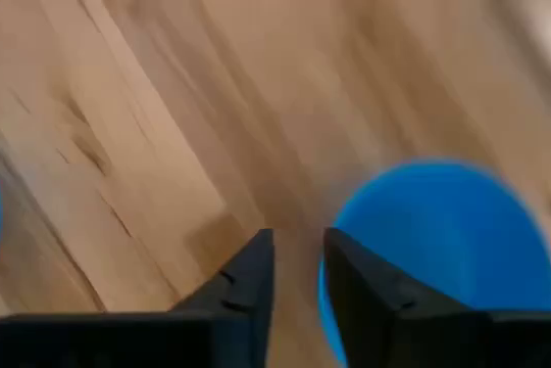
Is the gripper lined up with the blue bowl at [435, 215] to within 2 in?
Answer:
No
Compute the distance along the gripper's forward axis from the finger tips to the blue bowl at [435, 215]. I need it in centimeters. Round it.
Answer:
7 cm
